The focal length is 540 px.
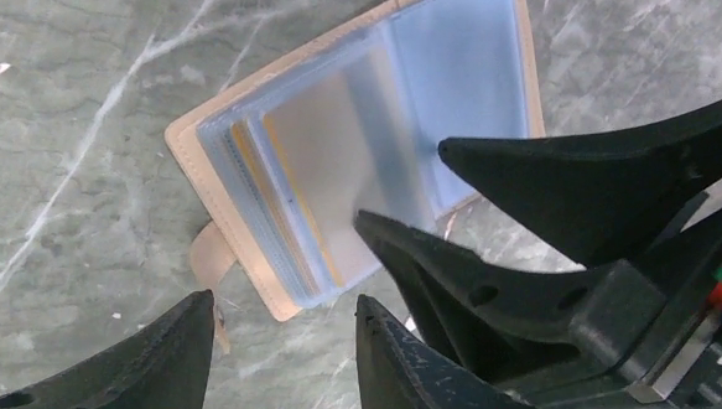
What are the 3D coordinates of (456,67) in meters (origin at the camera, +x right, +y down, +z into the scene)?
(0.040, -0.058, 0.240)

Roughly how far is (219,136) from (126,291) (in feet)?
0.235

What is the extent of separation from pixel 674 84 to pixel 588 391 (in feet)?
0.849

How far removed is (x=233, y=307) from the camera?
9.00 inches

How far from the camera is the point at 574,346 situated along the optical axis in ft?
0.399

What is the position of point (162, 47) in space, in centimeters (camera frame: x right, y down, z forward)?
(-6.7, -5.3, 17.8)

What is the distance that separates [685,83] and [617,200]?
7.31 inches

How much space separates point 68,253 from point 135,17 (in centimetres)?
8.6

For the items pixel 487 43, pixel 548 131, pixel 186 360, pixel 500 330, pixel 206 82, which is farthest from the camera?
pixel 548 131

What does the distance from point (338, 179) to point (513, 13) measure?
106 mm

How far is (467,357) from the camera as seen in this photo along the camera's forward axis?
0.176 metres

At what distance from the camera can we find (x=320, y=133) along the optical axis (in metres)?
0.220

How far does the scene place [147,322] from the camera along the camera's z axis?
21.0cm

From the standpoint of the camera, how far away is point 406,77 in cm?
22.9

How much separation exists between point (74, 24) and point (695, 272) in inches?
7.17

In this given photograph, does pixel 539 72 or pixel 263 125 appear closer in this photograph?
pixel 263 125

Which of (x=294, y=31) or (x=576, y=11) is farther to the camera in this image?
(x=576, y=11)

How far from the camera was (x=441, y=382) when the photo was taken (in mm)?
86

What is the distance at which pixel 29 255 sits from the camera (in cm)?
17.8

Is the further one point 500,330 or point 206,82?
point 206,82

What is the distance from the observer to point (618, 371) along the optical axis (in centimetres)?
11.3

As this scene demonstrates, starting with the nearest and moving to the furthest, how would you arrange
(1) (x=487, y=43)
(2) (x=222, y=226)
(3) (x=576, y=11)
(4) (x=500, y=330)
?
(4) (x=500, y=330), (2) (x=222, y=226), (1) (x=487, y=43), (3) (x=576, y=11)

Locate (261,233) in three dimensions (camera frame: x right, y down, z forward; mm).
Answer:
(-42, 12, 220)
